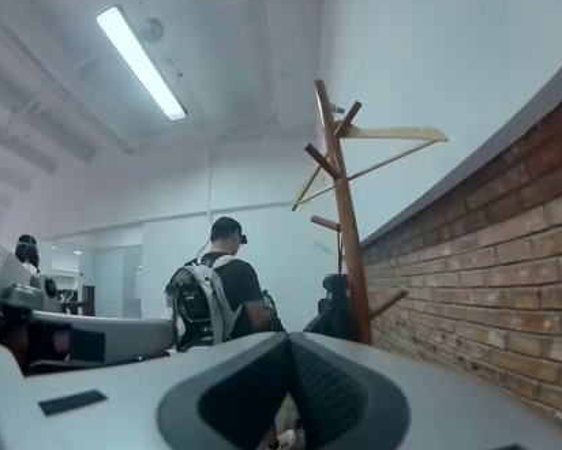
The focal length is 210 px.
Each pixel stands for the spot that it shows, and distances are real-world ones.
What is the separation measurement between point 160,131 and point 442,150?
10.687 feet

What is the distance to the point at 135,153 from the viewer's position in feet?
9.331

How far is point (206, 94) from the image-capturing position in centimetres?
209.8

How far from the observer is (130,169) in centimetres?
277.4

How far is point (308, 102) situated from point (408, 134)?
2292 mm

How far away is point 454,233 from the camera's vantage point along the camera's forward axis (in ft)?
1.886

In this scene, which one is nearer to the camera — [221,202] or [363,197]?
[363,197]

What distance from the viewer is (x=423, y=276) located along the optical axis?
0.784 m

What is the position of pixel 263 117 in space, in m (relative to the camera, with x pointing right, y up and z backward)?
(-0.225, 1.391, -2.505)

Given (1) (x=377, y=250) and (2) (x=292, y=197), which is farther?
(2) (x=292, y=197)

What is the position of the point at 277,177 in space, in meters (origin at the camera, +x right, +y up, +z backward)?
(-0.042, 0.577, -2.484)

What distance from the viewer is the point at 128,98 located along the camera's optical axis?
1990 mm

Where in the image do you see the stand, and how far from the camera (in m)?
(349, 228), 0.380 m

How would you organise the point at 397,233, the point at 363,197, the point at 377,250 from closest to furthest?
the point at 397,233
the point at 363,197
the point at 377,250

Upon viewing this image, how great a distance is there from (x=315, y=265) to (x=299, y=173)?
111.8 cm

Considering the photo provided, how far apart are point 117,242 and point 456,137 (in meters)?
3.606

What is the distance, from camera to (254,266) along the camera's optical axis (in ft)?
7.303

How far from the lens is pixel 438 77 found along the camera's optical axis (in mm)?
385
